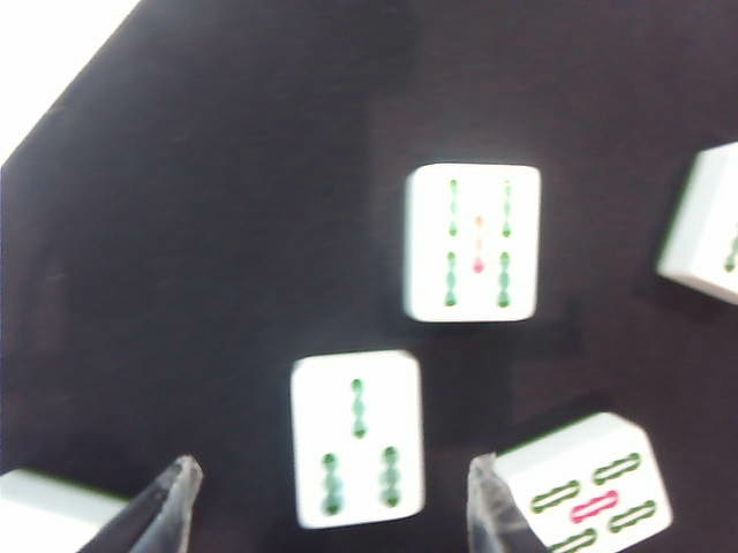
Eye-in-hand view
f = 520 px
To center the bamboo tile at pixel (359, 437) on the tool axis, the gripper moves 3 millimetres to the right and 29 millimetres down.
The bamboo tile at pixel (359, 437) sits 143 millimetres from the camera.
